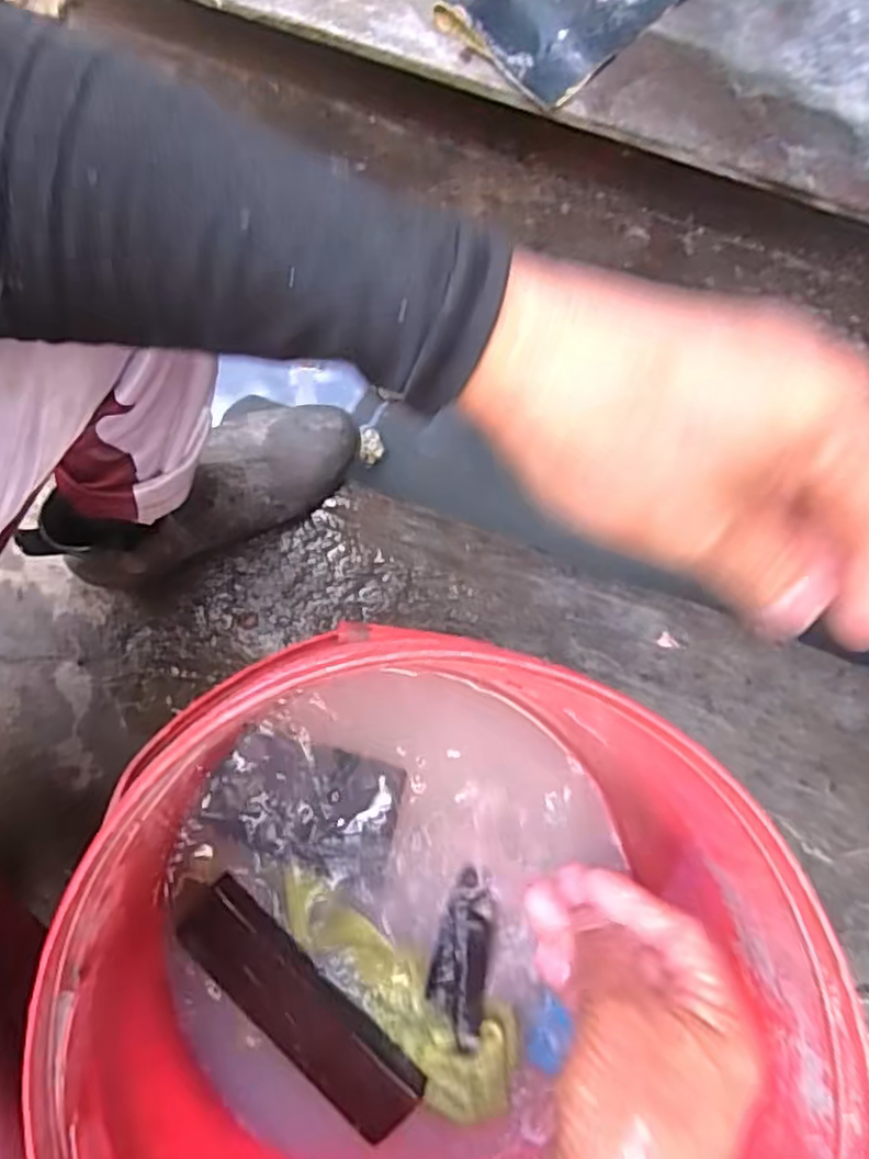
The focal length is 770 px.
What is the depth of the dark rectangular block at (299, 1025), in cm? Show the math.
Edges: (183, 884), (407, 1119)
Real size ≈ 18.3 cm
Size in the image = √((407 − 183)² + (1119 − 884)²) = 325 px
Distance = focal length × real size ÷ size in the image = 770 × 18.3 ÷ 325 = 43.4 cm
